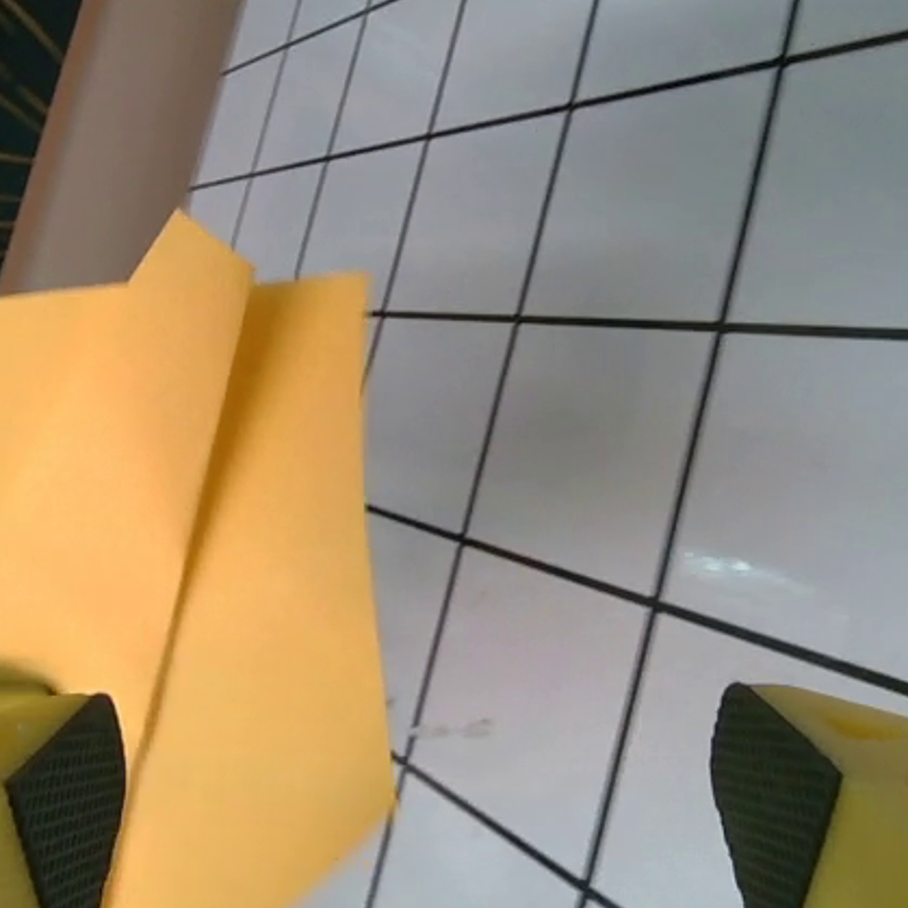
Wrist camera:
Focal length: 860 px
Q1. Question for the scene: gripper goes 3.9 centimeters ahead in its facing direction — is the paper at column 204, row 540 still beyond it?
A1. Yes

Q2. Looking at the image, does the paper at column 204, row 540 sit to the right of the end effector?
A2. No

